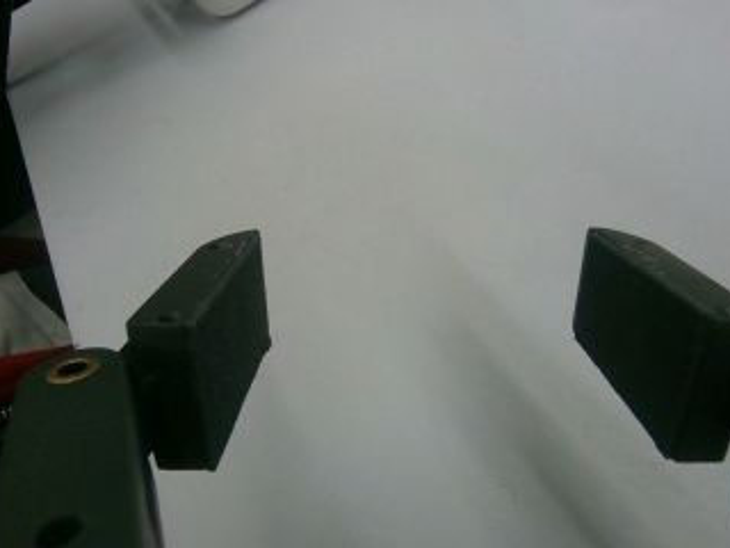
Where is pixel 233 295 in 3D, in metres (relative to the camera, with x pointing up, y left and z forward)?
(-0.004, 0.023, 0.089)

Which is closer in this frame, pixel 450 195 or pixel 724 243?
pixel 724 243

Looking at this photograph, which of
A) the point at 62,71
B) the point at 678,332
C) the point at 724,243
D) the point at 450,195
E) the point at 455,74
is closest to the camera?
the point at 678,332

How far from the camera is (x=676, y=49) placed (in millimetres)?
203

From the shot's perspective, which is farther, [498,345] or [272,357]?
[272,357]

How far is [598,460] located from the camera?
5.10 inches

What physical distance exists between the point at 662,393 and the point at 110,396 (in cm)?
8.3

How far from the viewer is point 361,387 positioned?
163 millimetres

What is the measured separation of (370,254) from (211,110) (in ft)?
0.50

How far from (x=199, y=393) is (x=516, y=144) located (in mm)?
168

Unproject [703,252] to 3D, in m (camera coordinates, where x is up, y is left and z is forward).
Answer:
(0.007, -0.108, 0.152)

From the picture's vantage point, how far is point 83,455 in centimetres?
5.8

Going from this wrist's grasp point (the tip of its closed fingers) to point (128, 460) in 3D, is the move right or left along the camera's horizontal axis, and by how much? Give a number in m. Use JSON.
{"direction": "left", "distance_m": 0.041}

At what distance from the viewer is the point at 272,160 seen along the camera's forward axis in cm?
24.0

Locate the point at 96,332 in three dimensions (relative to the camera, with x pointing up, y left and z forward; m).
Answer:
(-0.025, 0.113, 0.213)

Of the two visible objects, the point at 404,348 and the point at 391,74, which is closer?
the point at 404,348

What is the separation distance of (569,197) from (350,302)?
0.09 metres

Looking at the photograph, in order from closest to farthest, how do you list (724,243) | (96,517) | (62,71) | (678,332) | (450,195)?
1. (96,517)
2. (678,332)
3. (724,243)
4. (450,195)
5. (62,71)

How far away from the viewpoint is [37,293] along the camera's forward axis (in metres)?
0.33

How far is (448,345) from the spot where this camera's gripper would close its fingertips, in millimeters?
54

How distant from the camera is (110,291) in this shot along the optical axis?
224 mm

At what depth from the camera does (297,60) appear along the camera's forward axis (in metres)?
0.28

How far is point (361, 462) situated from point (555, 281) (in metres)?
0.09

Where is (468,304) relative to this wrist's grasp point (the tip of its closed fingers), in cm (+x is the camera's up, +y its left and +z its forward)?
(-0.4, -2.1, 5.5)

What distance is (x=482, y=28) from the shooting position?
0.818 ft

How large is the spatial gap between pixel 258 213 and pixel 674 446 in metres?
0.18

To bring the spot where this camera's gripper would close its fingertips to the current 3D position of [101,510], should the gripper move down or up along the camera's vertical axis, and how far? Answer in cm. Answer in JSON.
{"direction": "down", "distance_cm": 1.8}
